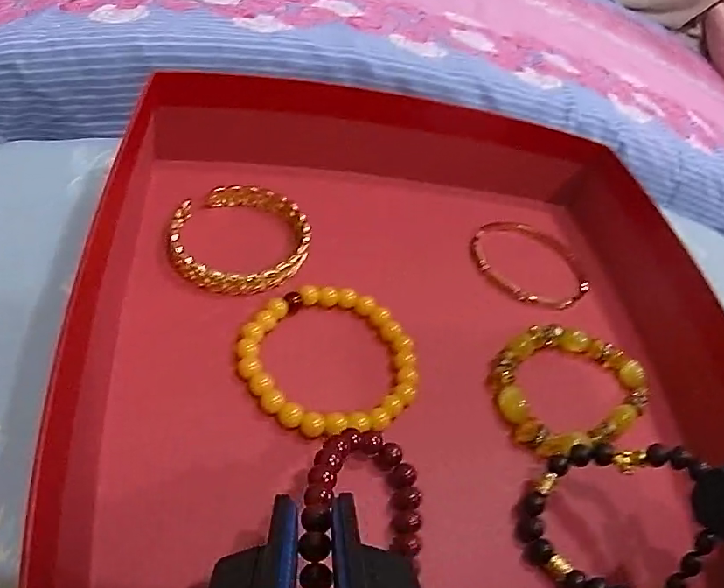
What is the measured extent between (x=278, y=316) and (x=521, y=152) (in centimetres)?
16.3

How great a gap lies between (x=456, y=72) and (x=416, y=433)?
24.6cm

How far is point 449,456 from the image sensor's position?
0.170 metres

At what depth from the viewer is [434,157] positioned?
10.48 inches

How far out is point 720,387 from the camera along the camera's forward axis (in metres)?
0.188

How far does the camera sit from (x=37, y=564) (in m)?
0.080

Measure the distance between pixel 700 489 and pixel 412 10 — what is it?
399mm

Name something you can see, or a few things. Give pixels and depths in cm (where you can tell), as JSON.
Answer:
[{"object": "yellow bead bracelet", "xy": [261, 384]}, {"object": "thin gold bangle", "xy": [497, 270]}, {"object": "dark red bead bracelet", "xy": [405, 493]}, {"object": "yellow stone bracelet", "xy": [514, 406]}, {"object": "red tray", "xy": [68, 406], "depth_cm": 11.3}, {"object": "gold cuff", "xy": [217, 275], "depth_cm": 19.0}]

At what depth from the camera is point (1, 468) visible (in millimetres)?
129

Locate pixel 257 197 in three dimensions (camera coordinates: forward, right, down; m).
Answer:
(0.229, -0.045, -0.043)

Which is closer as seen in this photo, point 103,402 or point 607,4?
point 103,402

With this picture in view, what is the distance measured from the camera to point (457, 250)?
0.804 feet

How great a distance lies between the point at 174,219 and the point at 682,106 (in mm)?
544

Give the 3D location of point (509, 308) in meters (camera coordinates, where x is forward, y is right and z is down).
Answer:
(0.228, 0.064, 0.005)

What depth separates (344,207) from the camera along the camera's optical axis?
24.5 centimetres

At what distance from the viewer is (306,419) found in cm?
16.2

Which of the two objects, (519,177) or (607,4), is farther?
(607,4)

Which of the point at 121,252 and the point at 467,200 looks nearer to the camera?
the point at 121,252
